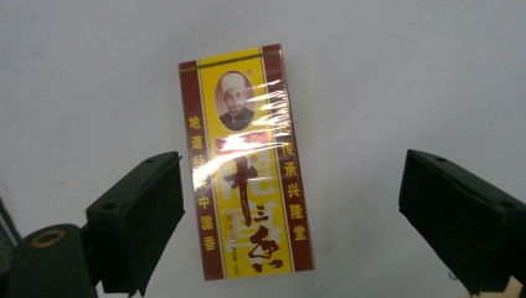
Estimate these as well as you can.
- Assuming the white cap at pixel (x=232, y=80) stays put, should the yellow-and-maroon cardboard seasoning box at pixel (x=252, y=222) be carried down or up in the picture to reach it?
1) up
2) down
- 1
- Do you think the yellow-and-maroon cardboard seasoning box at pixel (x=252, y=222) is too wide for the gripper fingers if they open to 2 cm?
1) Yes
2) No
- 1
